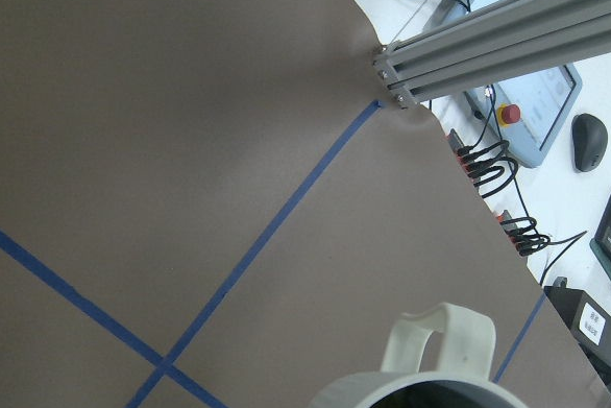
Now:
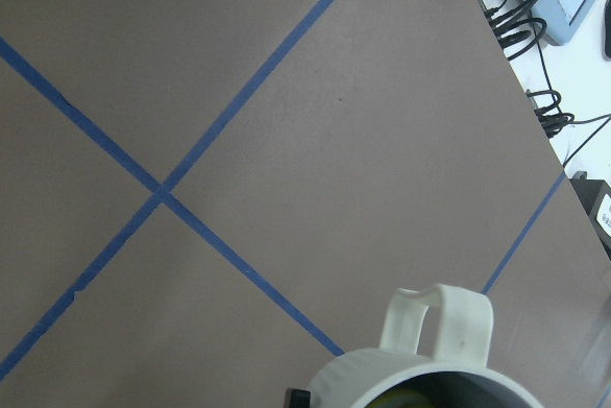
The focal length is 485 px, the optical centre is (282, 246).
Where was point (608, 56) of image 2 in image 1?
[579, 170]
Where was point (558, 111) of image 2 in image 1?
[535, 232]
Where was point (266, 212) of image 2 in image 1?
[263, 370]
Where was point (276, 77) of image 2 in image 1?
[271, 246]
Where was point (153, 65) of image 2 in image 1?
[159, 251]
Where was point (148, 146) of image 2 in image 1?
[153, 324]
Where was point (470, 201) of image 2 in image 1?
hidden
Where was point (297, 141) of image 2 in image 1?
[291, 300]
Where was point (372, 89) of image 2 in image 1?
[360, 244]
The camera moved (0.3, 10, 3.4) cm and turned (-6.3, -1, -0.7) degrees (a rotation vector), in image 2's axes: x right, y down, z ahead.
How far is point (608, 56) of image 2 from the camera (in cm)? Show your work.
In image 1: (579, 170)
Lens distortion: small
Without the rotation = (579, 170) rotated by (6.3, 1, 0.7) degrees = (599, 117)
Parallax in y = 117 - 56 = 61 px
Pixels from centre = 117 - 246 = -129 px
Depth = (focal length * move down - pixels from centre * move ahead) / parallax = (485 * 10 - (-129) * 3.4) / 61 = (4850 - (-438.6)) / 61 = 5288.6 / 61 = 86.7 cm
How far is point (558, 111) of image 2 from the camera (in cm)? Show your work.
In image 1: (535, 232)
Lens distortion: small
Without the rotation = (535, 232) rotated by (6.3, 1, 0.7) degrees = (549, 181)
Parallax in y = 181 - 111 = 70 px
Pixels from centre = 181 - 246 = -65 px
Depth = (focal length * move down - pixels from centre * move ahead) / parallax = (485 * 10 - (-65) * 3.4) / 70 = (4850 - (-221)) / 70 = 5071 / 70 = 72.4 cm
